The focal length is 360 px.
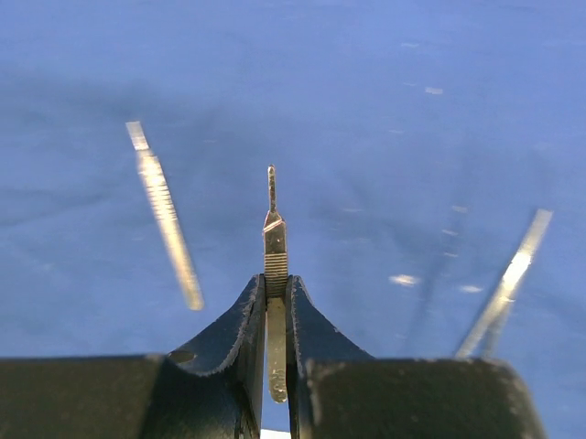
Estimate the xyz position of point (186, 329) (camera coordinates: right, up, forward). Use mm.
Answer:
(-78, -75, 247)

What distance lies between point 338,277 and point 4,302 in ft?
0.787

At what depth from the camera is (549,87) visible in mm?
188

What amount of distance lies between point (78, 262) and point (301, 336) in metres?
0.216

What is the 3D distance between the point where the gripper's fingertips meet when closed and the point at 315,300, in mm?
89

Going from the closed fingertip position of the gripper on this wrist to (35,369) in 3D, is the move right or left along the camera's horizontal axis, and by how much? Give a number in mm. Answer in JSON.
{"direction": "left", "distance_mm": 16}

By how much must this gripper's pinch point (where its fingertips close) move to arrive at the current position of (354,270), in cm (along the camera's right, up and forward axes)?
(4.3, -0.5, 7.5)

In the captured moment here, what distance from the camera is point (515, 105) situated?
0.191 meters

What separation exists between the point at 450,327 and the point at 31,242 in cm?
28.4

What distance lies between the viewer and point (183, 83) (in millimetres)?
202

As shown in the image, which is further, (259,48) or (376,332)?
(376,332)

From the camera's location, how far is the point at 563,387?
23.6 cm

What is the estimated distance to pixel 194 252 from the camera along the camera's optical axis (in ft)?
0.754

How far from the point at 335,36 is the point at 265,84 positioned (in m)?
0.045

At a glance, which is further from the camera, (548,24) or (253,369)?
(548,24)

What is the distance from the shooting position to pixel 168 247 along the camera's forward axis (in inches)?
9.10

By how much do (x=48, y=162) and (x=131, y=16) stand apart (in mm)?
104

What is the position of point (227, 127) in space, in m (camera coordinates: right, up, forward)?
(-0.041, 0.055, 0.206)

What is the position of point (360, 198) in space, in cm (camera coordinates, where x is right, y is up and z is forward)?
(3.6, 1.4, 21.0)

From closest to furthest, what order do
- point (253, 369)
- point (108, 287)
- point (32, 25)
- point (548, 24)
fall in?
1. point (253, 369)
2. point (548, 24)
3. point (32, 25)
4. point (108, 287)

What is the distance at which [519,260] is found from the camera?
0.213 m

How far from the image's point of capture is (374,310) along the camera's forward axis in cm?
23.0

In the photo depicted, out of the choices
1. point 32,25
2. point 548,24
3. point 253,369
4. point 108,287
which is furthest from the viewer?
point 108,287

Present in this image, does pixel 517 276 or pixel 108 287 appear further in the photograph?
pixel 108 287

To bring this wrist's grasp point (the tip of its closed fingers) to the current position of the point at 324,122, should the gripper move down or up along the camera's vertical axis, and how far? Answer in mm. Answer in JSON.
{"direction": "up", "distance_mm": 81}

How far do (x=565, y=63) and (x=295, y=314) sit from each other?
19.6 centimetres

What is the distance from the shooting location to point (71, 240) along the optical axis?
0.236 metres
